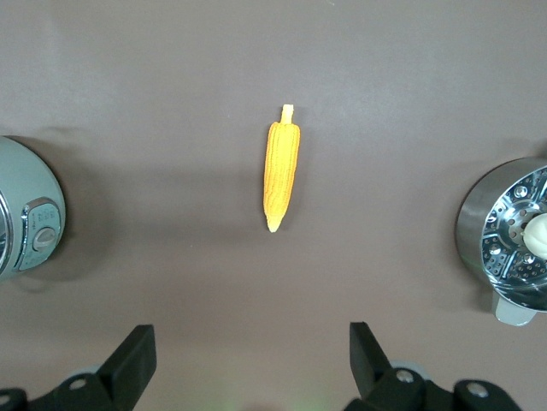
the point at (x=161, y=343) compared to the point at (x=129, y=126), nearer: point at (x=129, y=126)
the point at (x=418, y=258) distance from viewpoint (cm): 58.1
the point at (x=418, y=258) to the point at (x=54, y=238) straight line (cm): 62.6
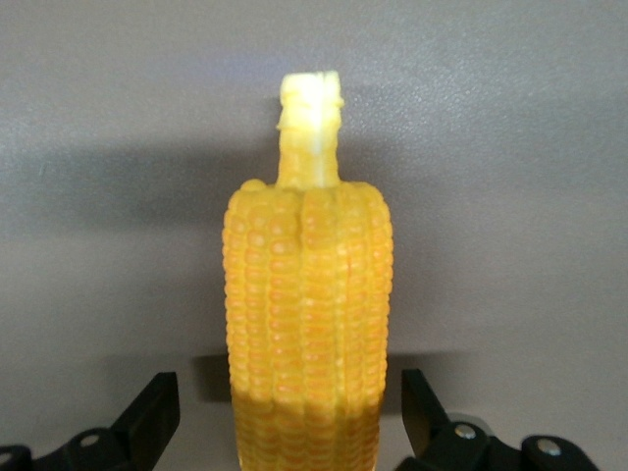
the point at (x=20, y=112) compared to the point at (x=107, y=412), nearer: point at (x=20, y=112)
the point at (x=347, y=366) distance from viewpoint (cm): 10.9
the point at (x=107, y=412) to the point at (x=54, y=136) straight line (cm): 10.9
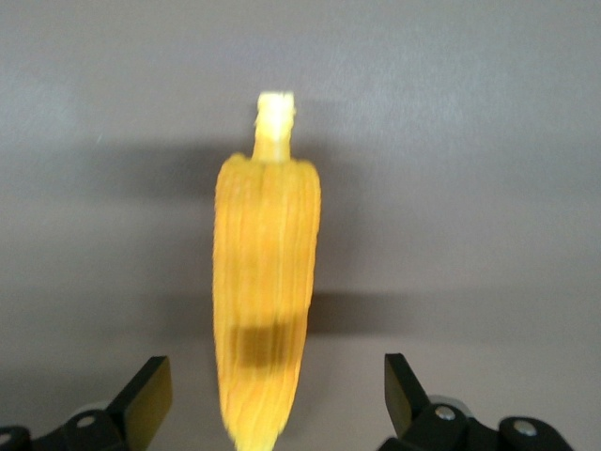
the point at (x=512, y=255) compared to the point at (x=172, y=412), nearer: point at (x=512, y=255)
the point at (x=47, y=103) distance from viewpoint (cm): 18.5
the point at (x=399, y=414) to the point at (x=442, y=194) straight line (cm): 11.1
